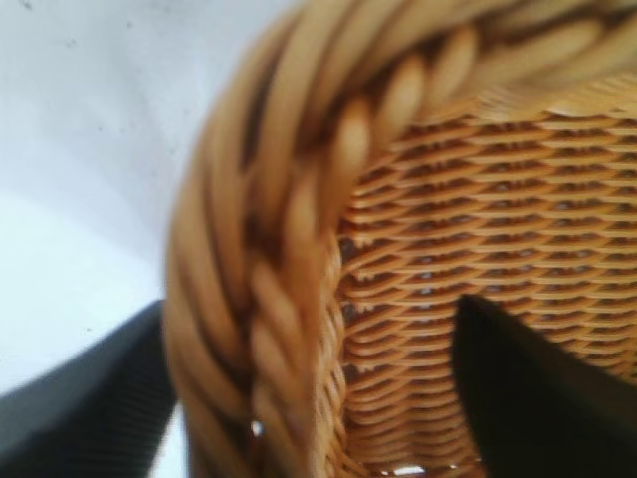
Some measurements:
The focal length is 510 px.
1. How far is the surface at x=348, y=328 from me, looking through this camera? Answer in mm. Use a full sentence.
The surface at x=348, y=328 appears at a camera distance of 150 millimetres.
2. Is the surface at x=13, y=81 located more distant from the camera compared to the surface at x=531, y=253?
No.
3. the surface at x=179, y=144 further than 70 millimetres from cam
Yes.
